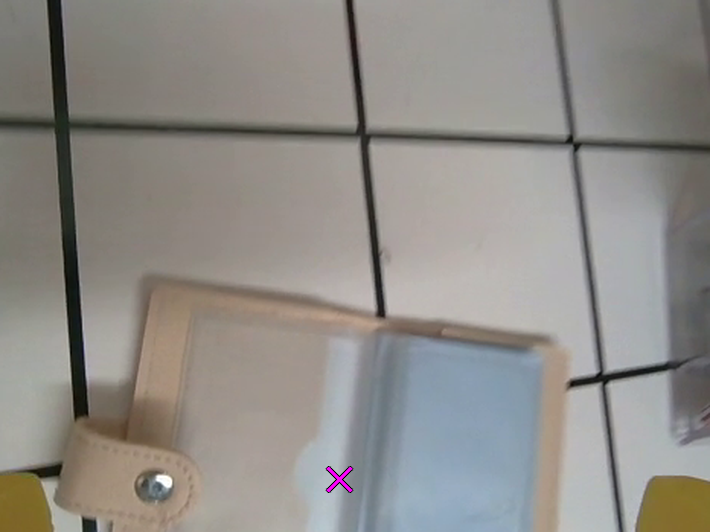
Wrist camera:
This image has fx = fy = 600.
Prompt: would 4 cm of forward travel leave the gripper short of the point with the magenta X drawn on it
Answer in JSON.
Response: {"value": true}

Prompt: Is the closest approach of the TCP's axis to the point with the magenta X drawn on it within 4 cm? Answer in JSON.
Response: {"value": false}

